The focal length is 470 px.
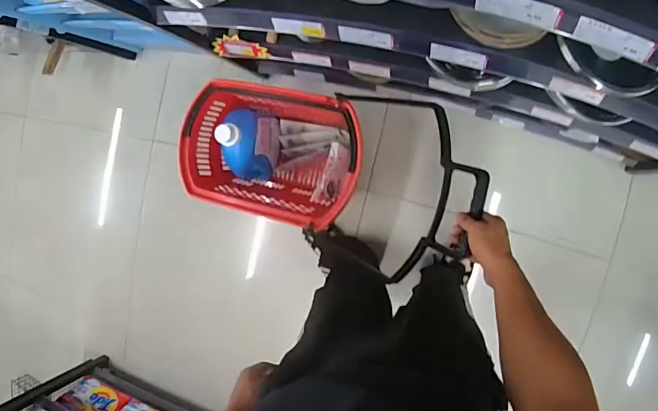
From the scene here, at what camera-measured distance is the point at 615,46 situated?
1.424 ft

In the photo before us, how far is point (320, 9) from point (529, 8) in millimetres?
402

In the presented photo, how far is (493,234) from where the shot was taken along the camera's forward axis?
612 millimetres

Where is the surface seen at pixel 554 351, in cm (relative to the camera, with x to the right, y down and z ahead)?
(23.8, 14.7, 43.2)

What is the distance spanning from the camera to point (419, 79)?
3.421 ft

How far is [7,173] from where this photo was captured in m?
1.97

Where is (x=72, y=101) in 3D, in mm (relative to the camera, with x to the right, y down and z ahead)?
(-1084, -470, 1755)

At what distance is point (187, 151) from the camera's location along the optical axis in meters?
1.20

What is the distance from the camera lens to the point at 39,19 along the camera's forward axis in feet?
3.50

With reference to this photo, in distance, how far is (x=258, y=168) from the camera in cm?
134.2

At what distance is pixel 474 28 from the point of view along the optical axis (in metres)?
0.63

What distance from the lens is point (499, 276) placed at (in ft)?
1.87

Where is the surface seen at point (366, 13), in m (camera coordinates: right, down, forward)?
(0.062, -0.310, 0.710)
